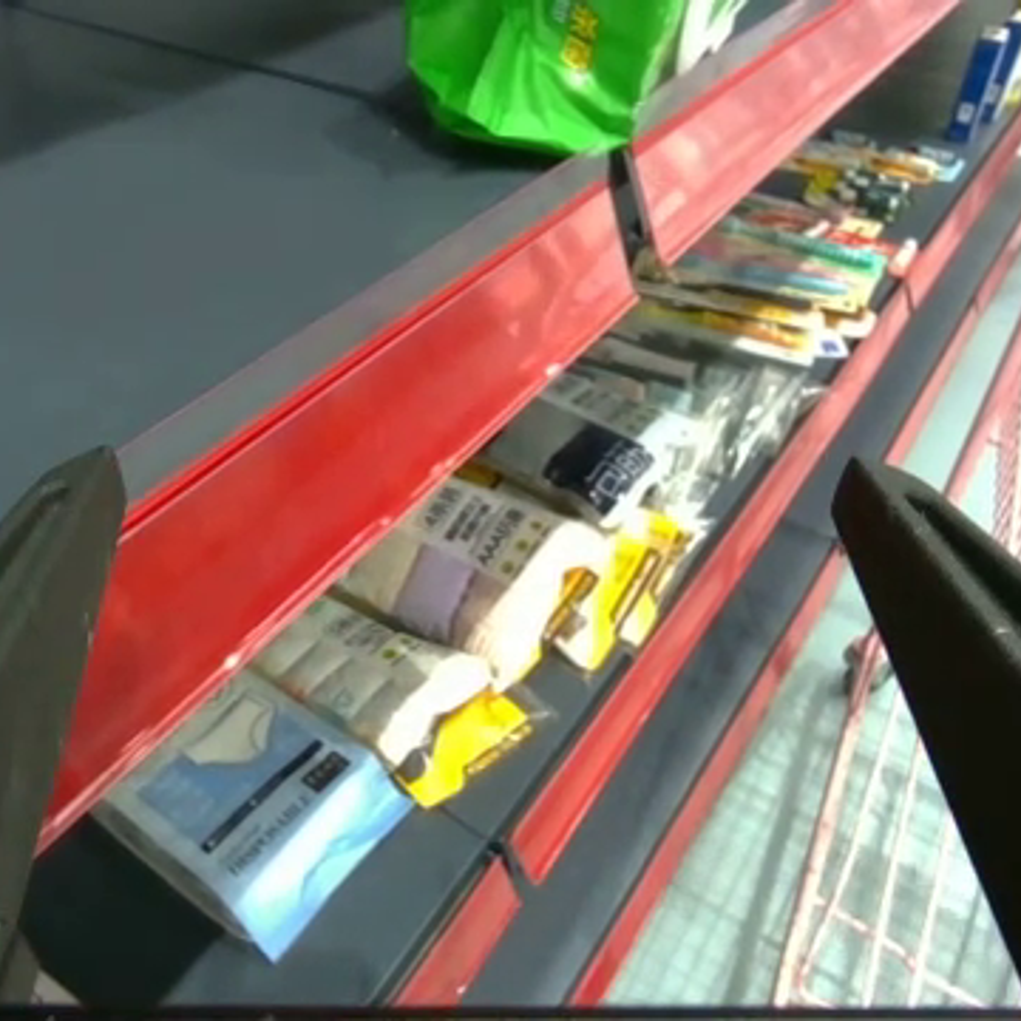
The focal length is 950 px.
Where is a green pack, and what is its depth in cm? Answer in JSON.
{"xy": [540, 69], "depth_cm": 26.8}
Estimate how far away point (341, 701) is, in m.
0.60
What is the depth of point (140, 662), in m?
0.18
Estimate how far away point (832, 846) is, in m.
1.10
